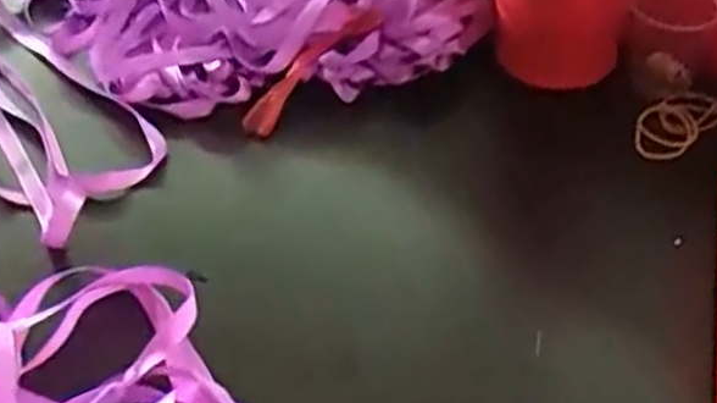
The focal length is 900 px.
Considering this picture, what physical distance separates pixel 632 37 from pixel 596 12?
2.8 centimetres

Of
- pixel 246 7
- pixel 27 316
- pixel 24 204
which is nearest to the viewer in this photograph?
pixel 27 316

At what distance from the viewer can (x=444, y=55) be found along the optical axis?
52.1 cm

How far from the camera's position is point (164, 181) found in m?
0.488

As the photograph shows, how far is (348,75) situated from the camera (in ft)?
1.691

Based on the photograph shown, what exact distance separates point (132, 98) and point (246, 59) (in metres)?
0.069

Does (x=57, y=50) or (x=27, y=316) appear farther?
(x=57, y=50)

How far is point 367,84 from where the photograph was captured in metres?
0.521

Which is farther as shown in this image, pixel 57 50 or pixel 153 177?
pixel 57 50

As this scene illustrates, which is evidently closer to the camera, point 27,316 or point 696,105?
point 27,316

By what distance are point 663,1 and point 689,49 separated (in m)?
0.034

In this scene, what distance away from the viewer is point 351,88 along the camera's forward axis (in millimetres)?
518

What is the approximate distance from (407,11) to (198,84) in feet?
0.415

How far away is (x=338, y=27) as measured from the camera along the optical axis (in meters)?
0.518

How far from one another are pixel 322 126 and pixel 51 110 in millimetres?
165

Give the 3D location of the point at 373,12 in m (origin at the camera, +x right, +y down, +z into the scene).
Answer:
(0.009, -0.108, 0.518)

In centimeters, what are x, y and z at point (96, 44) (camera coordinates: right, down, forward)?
(-15.6, -9.4, 55.1)

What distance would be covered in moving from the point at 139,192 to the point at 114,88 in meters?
0.085

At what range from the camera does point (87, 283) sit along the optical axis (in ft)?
1.337

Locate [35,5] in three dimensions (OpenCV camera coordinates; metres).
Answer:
(-0.209, -0.127, 0.601)

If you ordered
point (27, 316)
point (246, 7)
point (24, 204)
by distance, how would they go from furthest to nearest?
point (246, 7)
point (24, 204)
point (27, 316)

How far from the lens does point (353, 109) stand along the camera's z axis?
0.523m

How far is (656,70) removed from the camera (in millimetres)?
512
